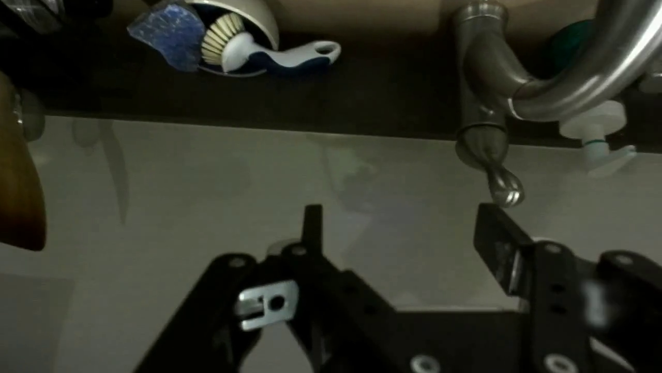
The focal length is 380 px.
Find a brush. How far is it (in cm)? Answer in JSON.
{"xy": [230, 49], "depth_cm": 40.9}
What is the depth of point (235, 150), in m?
0.491
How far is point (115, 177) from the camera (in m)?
0.484
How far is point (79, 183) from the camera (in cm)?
48.3
